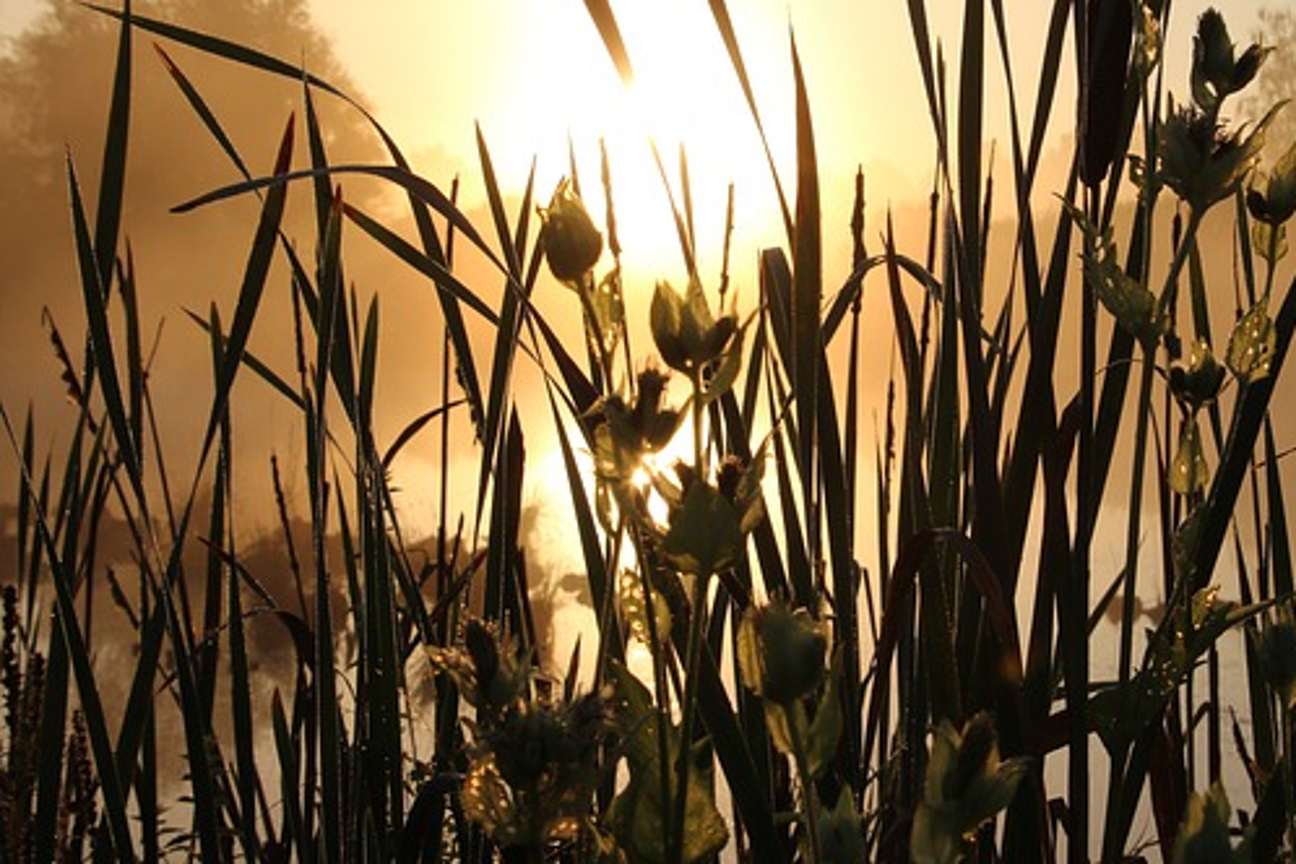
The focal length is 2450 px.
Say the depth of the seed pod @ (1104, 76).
Roughly 1.254 m
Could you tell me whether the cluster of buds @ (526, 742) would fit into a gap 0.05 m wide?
No
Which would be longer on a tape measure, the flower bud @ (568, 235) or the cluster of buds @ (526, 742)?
The cluster of buds
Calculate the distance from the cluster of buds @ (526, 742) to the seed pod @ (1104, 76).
Roughly 0.515 m
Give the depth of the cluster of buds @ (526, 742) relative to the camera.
Roughly 0.905 m
